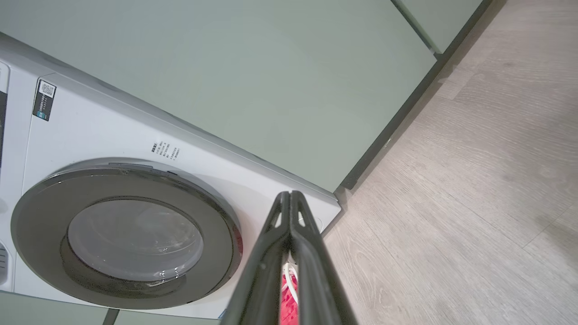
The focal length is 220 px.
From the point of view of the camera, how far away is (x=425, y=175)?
53.8cm

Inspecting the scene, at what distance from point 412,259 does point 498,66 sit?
0.49 meters

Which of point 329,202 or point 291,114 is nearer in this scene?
point 291,114

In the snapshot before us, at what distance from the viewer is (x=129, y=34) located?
1.159 feet

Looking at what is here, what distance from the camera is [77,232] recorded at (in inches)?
19.99

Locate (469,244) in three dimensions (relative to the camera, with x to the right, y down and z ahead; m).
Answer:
(0.340, 0.119, 0.409)

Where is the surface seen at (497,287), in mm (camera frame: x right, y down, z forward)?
(346, 177, 353)

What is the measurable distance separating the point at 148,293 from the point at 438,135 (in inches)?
35.58

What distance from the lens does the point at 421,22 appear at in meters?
0.47

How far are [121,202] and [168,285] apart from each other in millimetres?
308

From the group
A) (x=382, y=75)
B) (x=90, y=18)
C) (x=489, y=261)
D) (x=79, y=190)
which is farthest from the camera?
(x=382, y=75)

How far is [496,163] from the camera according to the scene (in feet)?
1.38

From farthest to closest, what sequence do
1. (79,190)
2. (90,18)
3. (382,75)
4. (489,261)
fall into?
(382,75) → (79,190) → (489,261) → (90,18)

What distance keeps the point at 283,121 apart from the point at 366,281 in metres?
0.45

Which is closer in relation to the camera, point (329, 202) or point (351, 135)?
point (351, 135)

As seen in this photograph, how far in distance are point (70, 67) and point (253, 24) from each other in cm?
33.0

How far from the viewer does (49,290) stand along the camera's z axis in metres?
0.56

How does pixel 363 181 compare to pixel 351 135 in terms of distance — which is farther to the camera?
pixel 363 181

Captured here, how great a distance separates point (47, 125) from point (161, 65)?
0.771 feet

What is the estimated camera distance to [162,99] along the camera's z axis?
0.42 metres

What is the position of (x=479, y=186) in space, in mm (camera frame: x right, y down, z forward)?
(379, 9, 431)

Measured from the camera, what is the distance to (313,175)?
599 millimetres

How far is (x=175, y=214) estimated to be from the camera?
56.8cm
